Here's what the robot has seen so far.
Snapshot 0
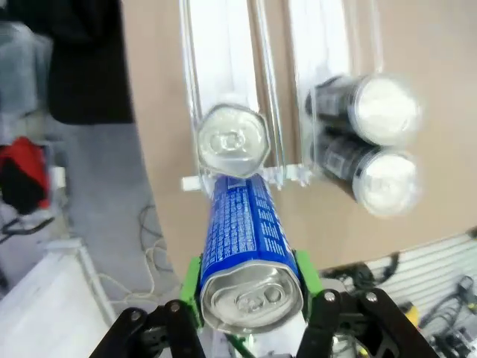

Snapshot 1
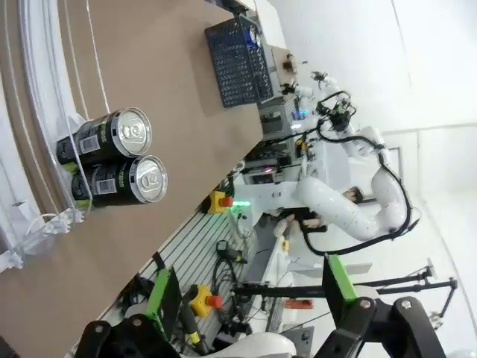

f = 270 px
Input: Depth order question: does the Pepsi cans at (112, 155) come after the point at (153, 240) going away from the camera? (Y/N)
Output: N.
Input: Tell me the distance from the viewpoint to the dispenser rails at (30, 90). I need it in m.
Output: 0.270 m.
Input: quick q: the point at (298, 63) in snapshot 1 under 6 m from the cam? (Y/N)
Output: Y.
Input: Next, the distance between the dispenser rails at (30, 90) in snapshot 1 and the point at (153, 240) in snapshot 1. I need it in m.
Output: 0.346 m.
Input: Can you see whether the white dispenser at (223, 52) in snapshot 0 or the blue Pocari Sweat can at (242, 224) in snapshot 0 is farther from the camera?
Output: The white dispenser.
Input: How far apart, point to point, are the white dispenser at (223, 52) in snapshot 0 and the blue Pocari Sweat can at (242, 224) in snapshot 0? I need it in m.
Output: 0.225 m.
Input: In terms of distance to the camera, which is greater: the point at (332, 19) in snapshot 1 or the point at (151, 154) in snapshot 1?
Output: The point at (332, 19) in snapshot 1.
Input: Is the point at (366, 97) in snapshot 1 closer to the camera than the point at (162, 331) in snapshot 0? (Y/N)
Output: N.
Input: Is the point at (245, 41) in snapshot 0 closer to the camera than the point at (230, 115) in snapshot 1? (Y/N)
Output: Y.
